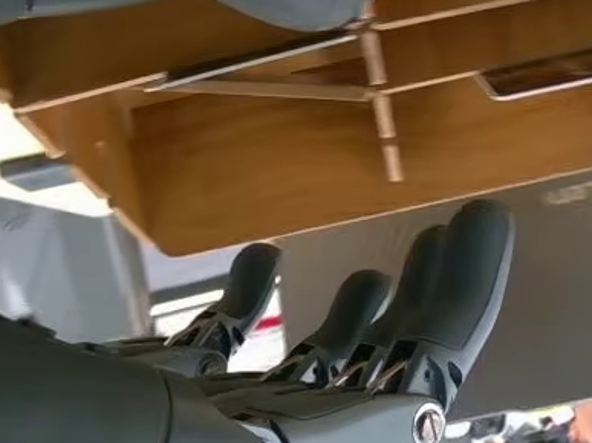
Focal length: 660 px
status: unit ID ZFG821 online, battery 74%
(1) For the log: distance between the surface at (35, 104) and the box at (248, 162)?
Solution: 0.083 meters
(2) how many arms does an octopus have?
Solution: An octopus has eight arms.
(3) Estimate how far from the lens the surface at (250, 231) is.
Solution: 0.251 meters
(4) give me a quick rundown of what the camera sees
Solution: A dark robotic hand with several fingers reaches in from the lower left. Above it is a brown wooden organizer or shelf with thin dividers, next to a dark grey flat surface. The background has grey and white shapes and some clutter at the lower right.
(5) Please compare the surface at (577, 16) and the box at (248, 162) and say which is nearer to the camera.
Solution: the surface at (577, 16)
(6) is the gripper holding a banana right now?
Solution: No, there's no banana in the gripper.
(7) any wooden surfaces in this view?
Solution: Yes, brown wood-look panels.
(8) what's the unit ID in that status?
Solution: ZFG821
